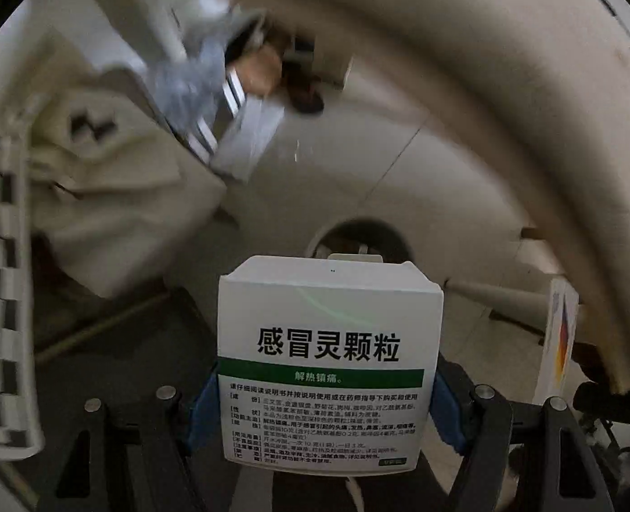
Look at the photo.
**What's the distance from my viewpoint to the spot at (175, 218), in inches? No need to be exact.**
Its depth is about 14 inches.

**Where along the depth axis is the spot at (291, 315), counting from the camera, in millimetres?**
Depth: 90 millimetres.

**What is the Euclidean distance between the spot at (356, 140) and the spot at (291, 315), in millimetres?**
I get 822 millimetres.

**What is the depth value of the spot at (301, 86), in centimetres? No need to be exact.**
The spot at (301, 86) sits about 76 centimetres away.

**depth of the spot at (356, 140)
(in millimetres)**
807 millimetres.

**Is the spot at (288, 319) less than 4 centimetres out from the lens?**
No.

